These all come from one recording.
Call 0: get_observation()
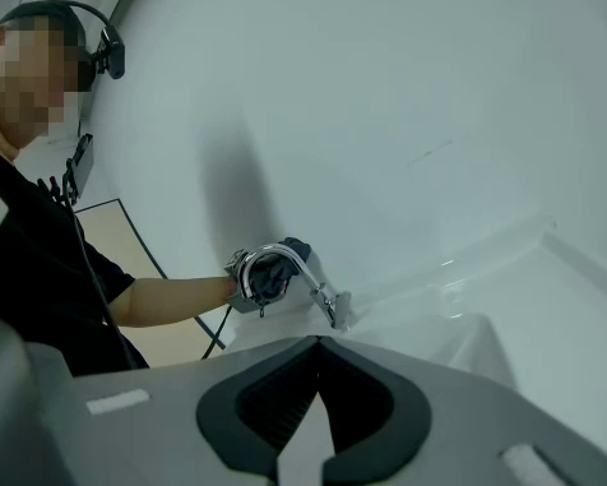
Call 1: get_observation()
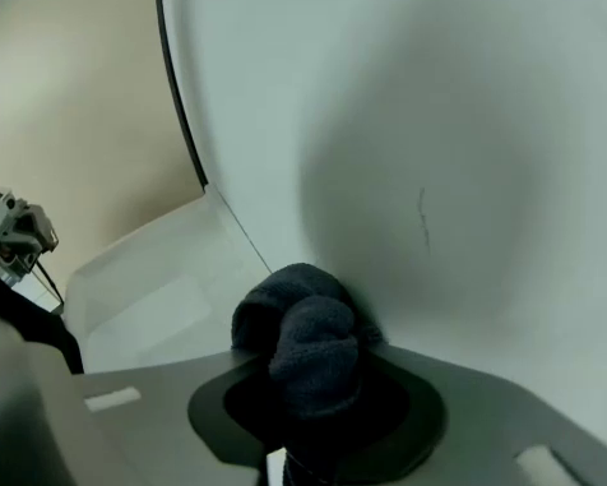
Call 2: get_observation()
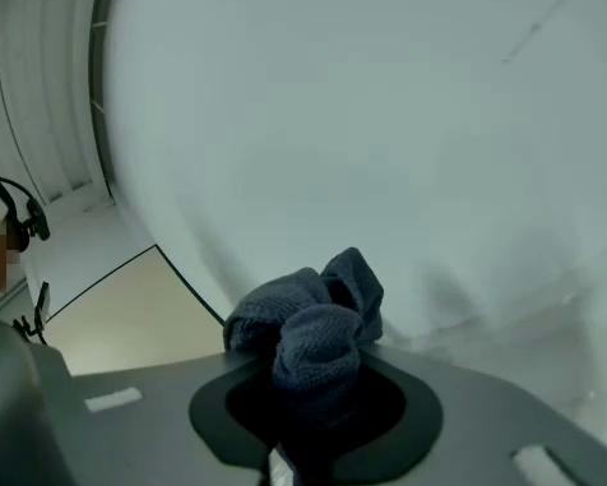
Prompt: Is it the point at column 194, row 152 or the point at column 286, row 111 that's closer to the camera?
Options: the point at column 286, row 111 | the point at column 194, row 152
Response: the point at column 286, row 111

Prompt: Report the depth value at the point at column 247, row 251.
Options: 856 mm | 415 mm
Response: 415 mm

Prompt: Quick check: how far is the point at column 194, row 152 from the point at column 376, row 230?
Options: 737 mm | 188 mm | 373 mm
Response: 373 mm

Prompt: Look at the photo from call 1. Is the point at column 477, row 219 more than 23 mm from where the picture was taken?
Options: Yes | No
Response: Yes

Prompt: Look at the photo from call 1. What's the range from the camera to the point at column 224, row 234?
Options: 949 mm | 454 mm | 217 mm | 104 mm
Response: 454 mm

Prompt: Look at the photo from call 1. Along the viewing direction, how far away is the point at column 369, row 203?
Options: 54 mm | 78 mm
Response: 78 mm

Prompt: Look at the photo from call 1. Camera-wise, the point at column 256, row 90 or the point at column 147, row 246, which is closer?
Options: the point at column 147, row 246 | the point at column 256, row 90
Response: the point at column 256, row 90

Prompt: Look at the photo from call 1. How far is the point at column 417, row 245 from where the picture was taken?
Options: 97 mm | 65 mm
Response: 65 mm

